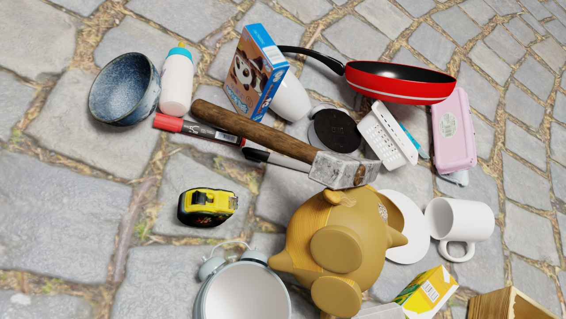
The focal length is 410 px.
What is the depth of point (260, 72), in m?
0.636
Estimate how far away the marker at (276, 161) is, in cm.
67.9
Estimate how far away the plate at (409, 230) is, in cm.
70.1
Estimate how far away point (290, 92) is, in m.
0.697
